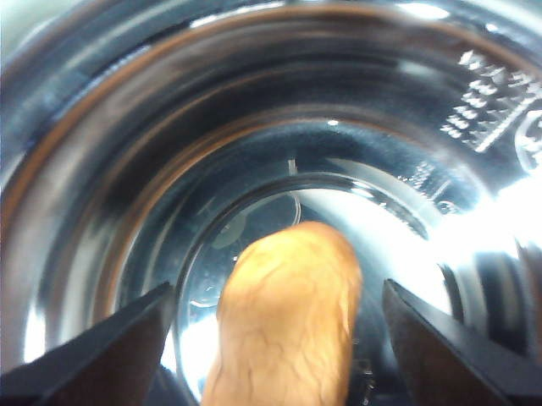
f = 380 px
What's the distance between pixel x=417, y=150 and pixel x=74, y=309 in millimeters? 165 millimeters
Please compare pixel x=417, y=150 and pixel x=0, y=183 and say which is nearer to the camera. pixel x=0, y=183
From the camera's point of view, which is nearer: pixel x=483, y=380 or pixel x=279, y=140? pixel x=483, y=380
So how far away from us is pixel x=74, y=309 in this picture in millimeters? 166 millimeters
